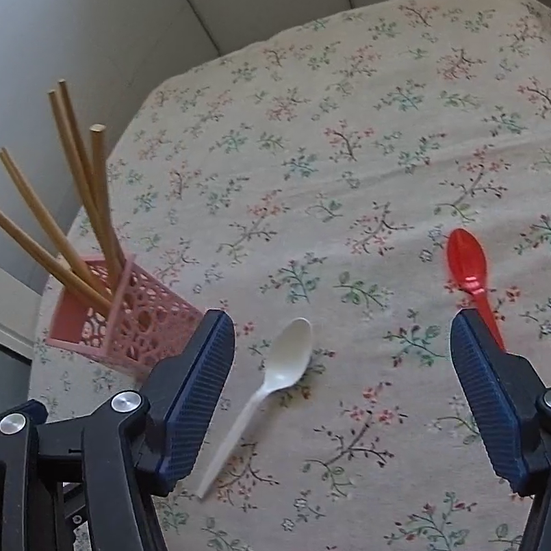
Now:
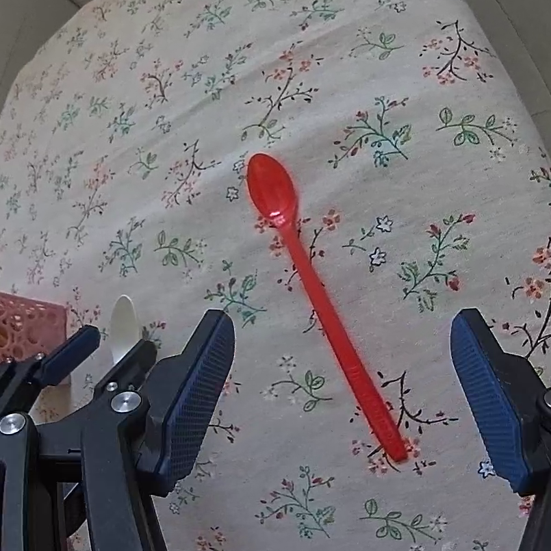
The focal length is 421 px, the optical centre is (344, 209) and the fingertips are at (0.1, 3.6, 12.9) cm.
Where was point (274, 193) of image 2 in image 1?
[470, 264]
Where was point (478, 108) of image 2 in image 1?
out of view
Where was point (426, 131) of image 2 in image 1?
out of view
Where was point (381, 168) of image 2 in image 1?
out of view
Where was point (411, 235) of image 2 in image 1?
out of view
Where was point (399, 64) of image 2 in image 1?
out of view
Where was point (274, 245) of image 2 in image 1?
[460, 305]
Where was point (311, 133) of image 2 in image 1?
[502, 223]
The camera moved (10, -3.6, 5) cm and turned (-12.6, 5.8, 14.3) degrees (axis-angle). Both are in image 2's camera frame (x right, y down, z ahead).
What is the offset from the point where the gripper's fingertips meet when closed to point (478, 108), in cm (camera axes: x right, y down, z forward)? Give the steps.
Match in image 1: out of view, so can't triangulate
Depth ≈ 22.5 cm
Right of the camera ≈ 7.6 cm
Down from the camera ≈ -5.7 cm
Offset = (right, down, depth) - fingertips = (7.6, -5.7, 22.5) - (0.1, 3.6, 12.9) = (7.5, -9.3, 9.6) cm
Is that point where the fingertips would close? no
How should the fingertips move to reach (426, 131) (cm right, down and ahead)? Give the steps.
Match in image 1: out of view, so can't triangulate
Depth ≈ 23.1 cm
Right of the camera ≈ 4.6 cm
Down from the camera ≈ -4.4 cm
Offset = (right, down, depth) - fingertips = (4.6, -4.4, 23.1) - (0.1, 3.6, 12.9) = (4.5, -8.0, 10.2) cm
Is that point where the fingertips would close? no
